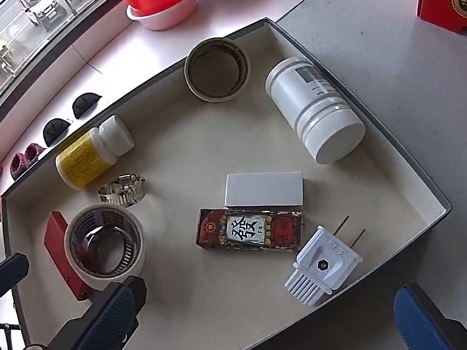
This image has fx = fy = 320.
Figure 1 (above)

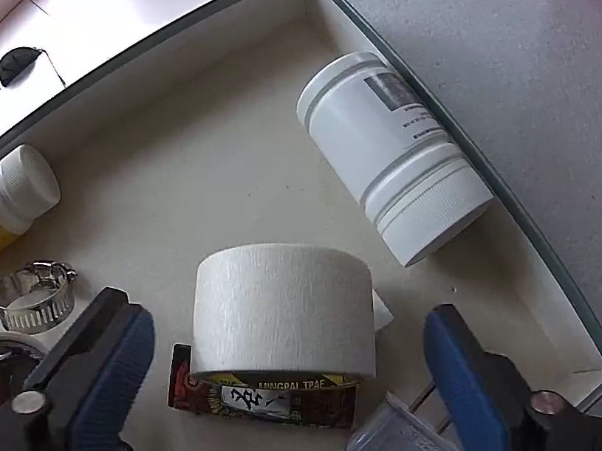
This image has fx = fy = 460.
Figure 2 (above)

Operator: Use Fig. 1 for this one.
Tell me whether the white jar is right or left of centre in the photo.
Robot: right
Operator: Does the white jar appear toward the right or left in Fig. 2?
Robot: right
